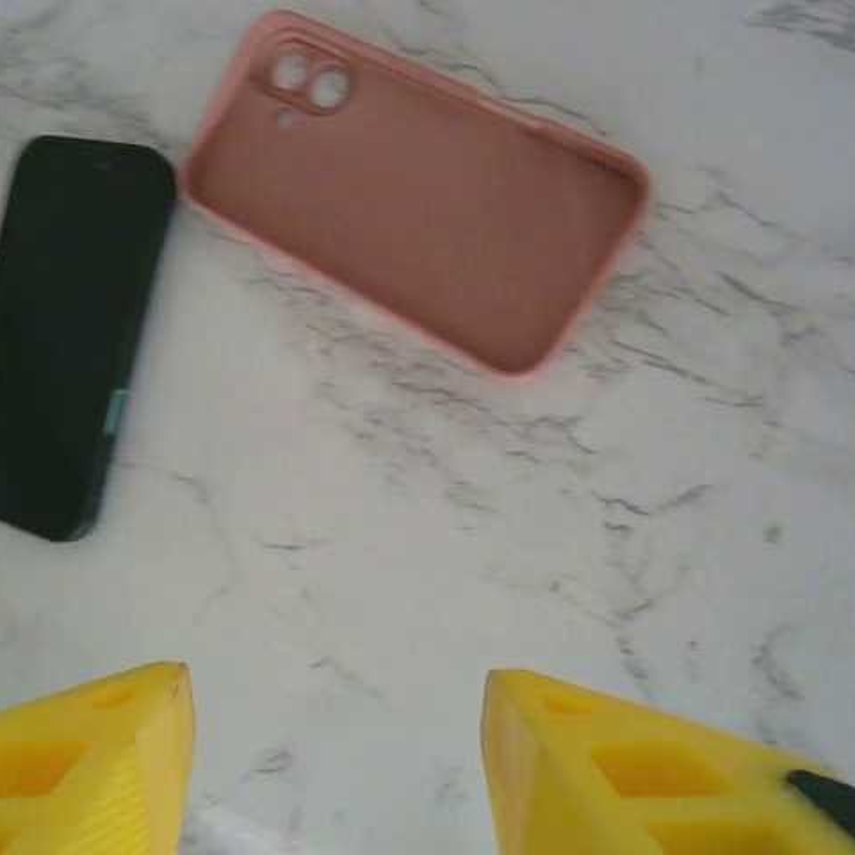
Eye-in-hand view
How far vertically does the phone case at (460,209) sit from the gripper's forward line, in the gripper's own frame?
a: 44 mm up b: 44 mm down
a
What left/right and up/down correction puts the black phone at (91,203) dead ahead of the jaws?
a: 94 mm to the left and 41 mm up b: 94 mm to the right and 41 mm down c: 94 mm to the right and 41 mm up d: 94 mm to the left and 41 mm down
a
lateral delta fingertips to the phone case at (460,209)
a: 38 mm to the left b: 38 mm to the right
b
